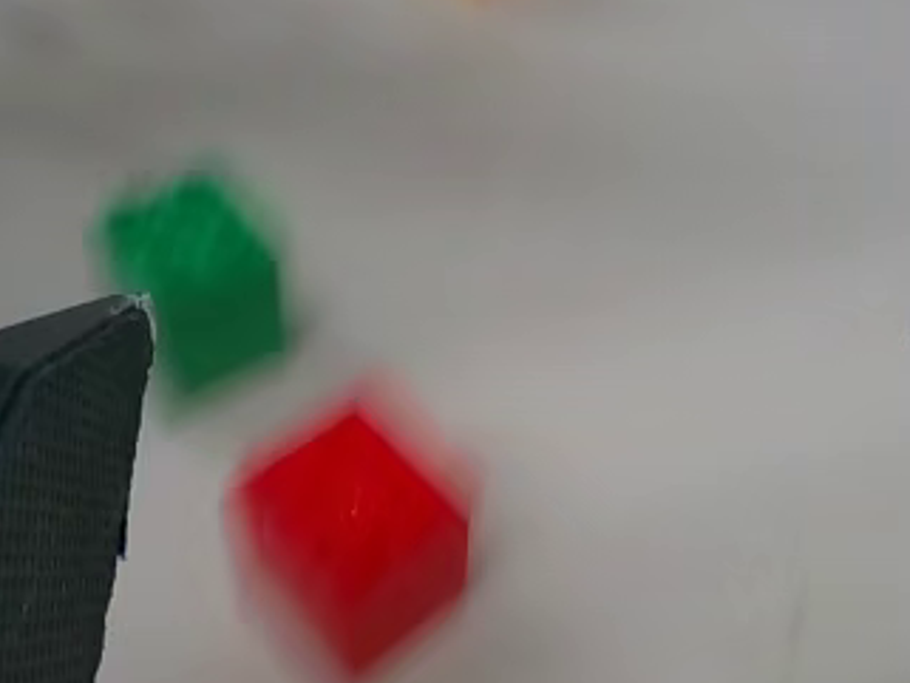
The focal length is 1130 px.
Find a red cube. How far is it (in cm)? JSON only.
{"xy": [352, 534], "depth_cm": 17.3}
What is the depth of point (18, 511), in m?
0.071
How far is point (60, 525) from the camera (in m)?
0.078
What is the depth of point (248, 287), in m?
0.222
